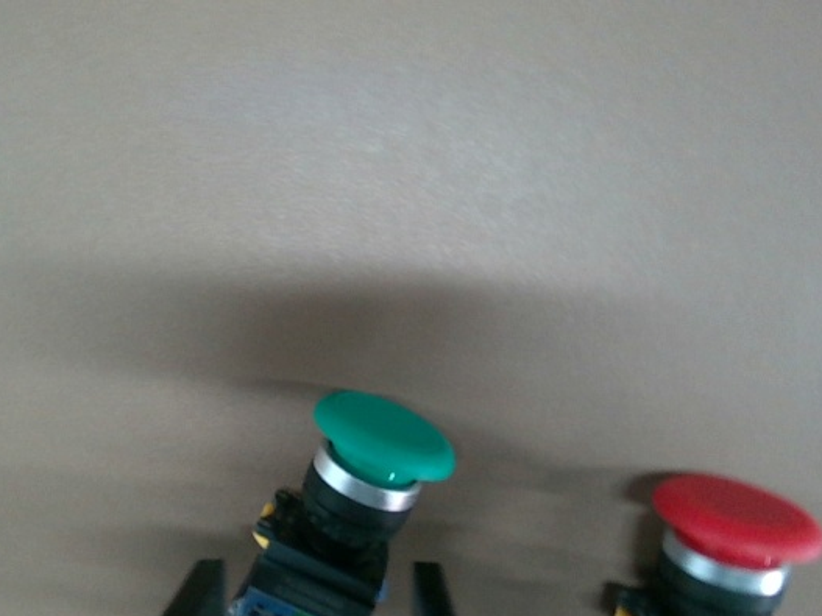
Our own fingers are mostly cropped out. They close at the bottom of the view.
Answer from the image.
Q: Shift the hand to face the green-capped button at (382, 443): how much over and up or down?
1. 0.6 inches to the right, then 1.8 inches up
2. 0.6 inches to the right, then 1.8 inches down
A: 1
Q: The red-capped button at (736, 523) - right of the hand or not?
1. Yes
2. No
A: 1
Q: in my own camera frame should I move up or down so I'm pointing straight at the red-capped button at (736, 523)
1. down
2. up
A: 2
